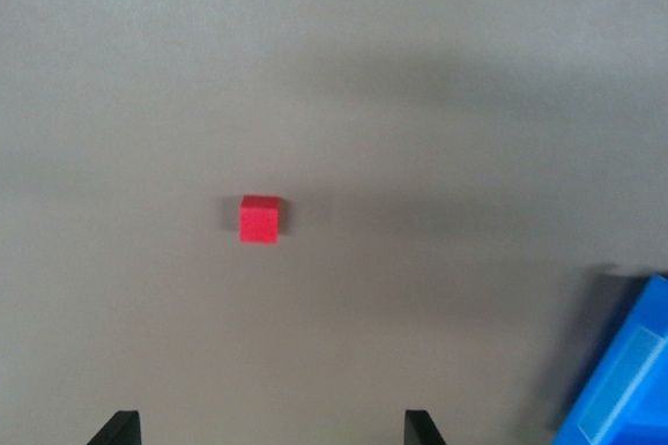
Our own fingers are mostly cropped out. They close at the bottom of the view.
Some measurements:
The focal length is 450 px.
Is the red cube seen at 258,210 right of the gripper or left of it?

left

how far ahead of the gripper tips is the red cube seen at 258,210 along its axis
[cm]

24.5

